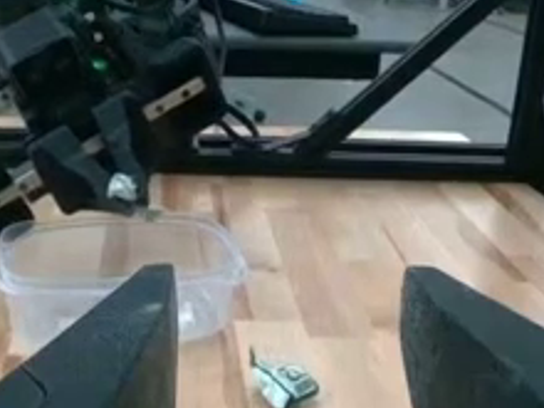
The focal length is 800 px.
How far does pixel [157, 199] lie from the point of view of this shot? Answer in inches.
28.6 inches
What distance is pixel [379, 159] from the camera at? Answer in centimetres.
82.4 centimetres
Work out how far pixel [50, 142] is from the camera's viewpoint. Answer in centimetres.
48.7 centimetres
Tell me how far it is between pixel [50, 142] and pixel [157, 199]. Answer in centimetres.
24.3 centimetres
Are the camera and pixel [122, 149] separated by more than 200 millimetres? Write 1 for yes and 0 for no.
1
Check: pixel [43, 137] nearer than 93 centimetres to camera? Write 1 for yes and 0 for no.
1
